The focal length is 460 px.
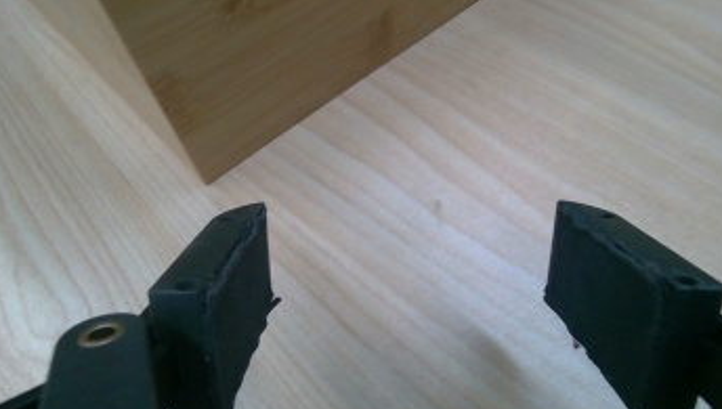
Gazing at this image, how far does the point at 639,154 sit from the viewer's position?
152mm

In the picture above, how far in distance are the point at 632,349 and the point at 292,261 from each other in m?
0.094

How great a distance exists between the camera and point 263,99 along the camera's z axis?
0.489 feet

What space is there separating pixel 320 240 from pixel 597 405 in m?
0.086

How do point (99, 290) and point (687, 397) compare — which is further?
point (99, 290)

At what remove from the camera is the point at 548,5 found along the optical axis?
0.199m

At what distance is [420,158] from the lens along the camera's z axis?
0.156 metres

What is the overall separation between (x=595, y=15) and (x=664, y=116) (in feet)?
0.198

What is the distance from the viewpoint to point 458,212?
0.472 feet

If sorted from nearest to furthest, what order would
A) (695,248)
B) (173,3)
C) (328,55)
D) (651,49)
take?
(173,3), (695,248), (328,55), (651,49)

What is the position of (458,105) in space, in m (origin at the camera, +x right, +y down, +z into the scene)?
(0.036, -0.037, 0.169)

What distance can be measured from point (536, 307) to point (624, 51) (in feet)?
0.395

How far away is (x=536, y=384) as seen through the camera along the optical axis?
115mm

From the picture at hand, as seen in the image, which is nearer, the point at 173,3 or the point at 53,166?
the point at 173,3

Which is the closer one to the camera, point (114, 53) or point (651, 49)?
point (114, 53)

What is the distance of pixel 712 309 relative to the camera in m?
0.060

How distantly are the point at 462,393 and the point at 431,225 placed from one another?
0.049 metres

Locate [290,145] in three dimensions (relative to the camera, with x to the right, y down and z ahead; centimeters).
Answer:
(-2.5, -2.1, 16.3)

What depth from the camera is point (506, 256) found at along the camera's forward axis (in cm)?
13.4

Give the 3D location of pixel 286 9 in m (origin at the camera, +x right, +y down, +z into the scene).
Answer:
(-0.022, -0.058, 0.134)

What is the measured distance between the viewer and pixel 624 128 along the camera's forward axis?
0.520ft

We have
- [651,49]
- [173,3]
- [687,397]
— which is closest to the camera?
[687,397]

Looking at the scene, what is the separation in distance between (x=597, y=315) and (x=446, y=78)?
0.122 metres
